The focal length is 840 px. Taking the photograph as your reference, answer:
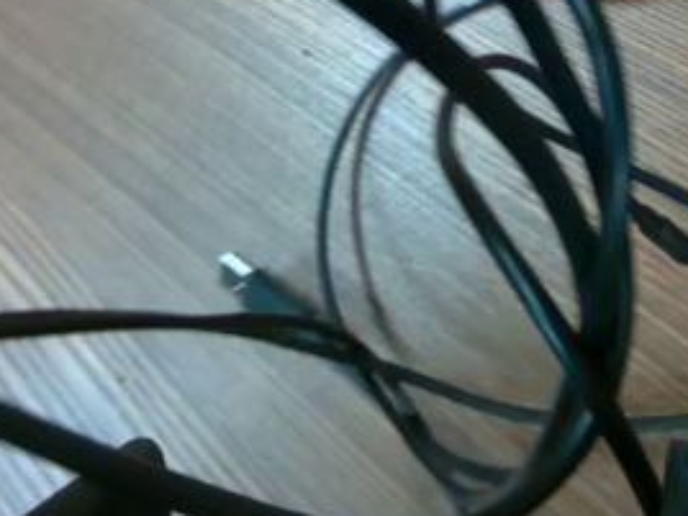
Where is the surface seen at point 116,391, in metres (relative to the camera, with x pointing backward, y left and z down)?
(-0.317, 0.081, 0.047)

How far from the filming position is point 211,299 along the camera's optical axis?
30.4 centimetres

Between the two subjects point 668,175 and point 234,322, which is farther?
point 234,322

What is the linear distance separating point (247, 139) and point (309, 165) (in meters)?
0.029

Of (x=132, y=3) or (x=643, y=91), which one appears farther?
(x=132, y=3)

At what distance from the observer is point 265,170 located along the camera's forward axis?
302 mm

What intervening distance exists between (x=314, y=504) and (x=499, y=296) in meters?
0.089

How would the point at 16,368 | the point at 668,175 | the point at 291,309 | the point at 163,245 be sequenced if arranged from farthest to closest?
the point at 16,368, the point at 163,245, the point at 291,309, the point at 668,175

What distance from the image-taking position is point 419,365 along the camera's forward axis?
0.865 feet

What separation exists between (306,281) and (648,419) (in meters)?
0.119

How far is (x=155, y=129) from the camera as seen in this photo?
0.328m

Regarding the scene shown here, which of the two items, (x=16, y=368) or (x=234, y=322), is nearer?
(x=234, y=322)

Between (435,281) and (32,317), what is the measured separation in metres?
0.169

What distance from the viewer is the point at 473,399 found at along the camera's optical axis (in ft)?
0.834

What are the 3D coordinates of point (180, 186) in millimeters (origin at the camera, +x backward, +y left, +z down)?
(-318, 60, -27)

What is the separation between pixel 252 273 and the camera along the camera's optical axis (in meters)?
0.297

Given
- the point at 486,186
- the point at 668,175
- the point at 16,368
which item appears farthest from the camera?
the point at 16,368

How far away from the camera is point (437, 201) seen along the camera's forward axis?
0.269 meters

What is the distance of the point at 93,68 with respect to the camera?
348mm

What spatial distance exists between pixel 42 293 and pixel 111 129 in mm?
70

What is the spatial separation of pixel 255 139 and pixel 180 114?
37 mm

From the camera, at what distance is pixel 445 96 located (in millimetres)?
273

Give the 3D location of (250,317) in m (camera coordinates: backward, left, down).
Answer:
(-0.295, 0.031, 0.020)
